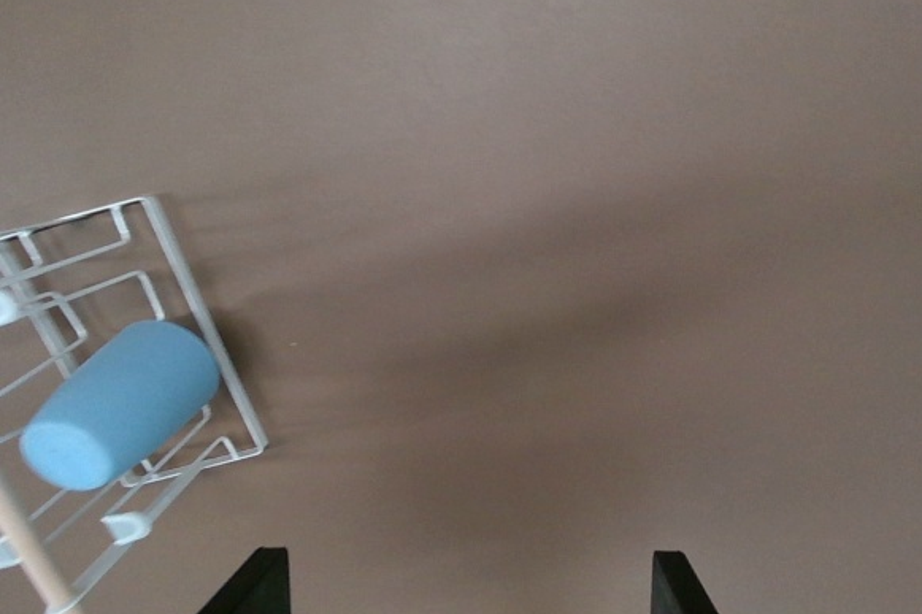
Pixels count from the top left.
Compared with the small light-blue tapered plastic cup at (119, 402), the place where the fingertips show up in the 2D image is lower.
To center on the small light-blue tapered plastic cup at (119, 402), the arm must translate left.
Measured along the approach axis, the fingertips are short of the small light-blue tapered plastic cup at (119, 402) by 0.210 metres.
